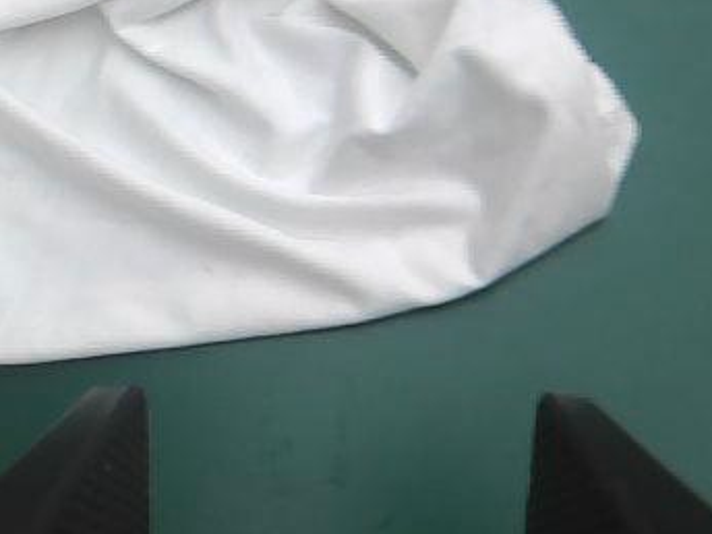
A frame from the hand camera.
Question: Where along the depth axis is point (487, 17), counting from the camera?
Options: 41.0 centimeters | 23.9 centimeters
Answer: 41.0 centimeters

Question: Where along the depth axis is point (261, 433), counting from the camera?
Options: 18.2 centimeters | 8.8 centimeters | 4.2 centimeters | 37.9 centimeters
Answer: 37.9 centimeters

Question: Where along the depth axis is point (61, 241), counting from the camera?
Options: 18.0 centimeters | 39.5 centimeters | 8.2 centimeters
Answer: 39.5 centimeters

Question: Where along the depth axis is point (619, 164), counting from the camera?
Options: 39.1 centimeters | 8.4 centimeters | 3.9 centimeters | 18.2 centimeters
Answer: 39.1 centimeters

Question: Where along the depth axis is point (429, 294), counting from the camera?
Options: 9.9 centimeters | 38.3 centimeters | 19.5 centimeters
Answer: 38.3 centimeters

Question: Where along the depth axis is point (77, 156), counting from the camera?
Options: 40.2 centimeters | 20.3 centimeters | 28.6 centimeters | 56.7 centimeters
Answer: 40.2 centimeters

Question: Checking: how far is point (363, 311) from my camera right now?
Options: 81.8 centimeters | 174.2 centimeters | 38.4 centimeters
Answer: 38.4 centimeters

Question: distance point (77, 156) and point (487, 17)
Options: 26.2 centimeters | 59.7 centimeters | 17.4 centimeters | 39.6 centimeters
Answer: 17.4 centimeters

